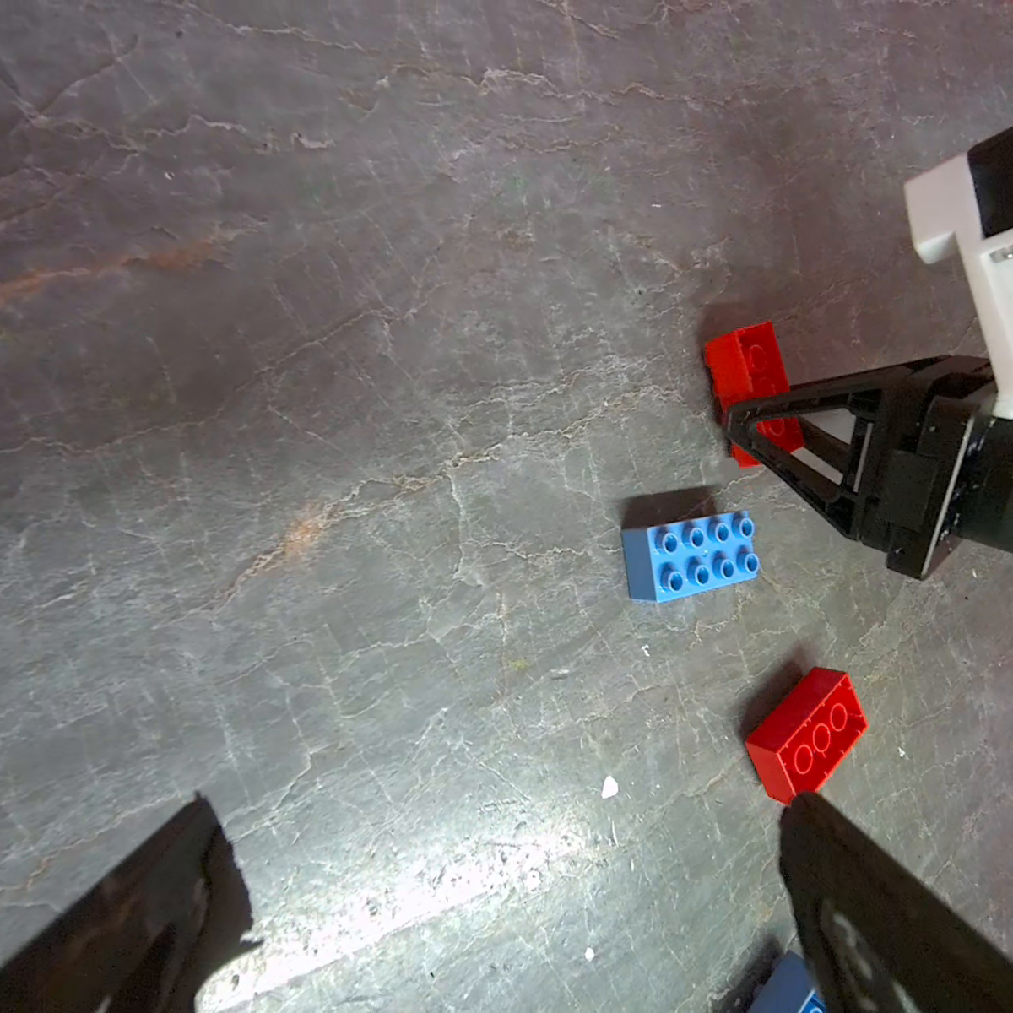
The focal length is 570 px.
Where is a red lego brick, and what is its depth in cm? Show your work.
Pixel: (804, 740)
Opposite edges: (763, 784), (853, 689)
Apparent size = √((853 − 763)² + (784 − 689)²) = 131 px
Real size ≈ 6.9 cm
Distance from the camera = focal length × real size ÷ apparent size = 570 × 6.9 ÷ 131 = 30.0 cm
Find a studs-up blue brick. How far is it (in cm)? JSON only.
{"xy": [686, 557], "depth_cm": 26.0}
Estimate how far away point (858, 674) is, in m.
0.336
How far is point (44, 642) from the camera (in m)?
0.172
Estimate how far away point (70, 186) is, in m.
0.184
